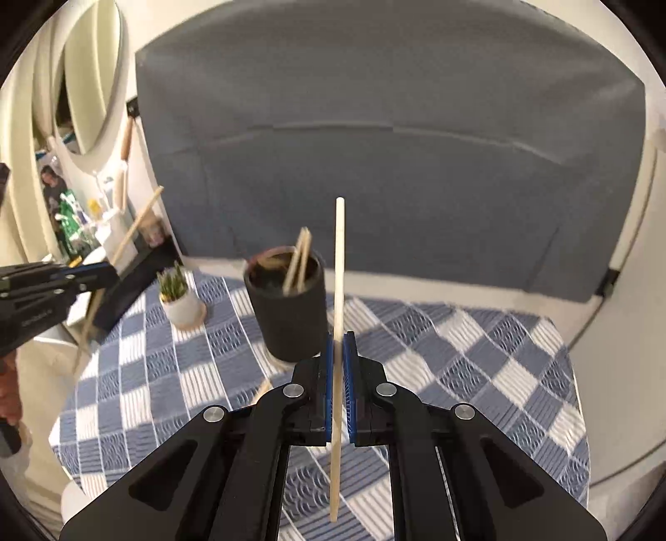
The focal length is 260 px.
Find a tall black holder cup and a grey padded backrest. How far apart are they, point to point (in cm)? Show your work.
Tall black holder cup: at (292, 322), depth ≈ 32.3 cm
Grey padded backrest: at (477, 134), depth ≈ 31.7 cm
Offset across the image ≈ 40.6 cm
Depth offset = 32.3 − 31.7 = 0.6 cm
Straight-line distance = √(offset across the image² + depth offset²) = √(40.6² + 0.6²) = 40.6 cm
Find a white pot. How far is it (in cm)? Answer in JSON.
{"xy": [183, 312], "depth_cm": 42.3}
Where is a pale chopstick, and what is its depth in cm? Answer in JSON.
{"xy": [338, 301], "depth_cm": 13.6}
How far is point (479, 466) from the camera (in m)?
0.039
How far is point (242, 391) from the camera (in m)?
0.353
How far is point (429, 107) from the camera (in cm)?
31.5
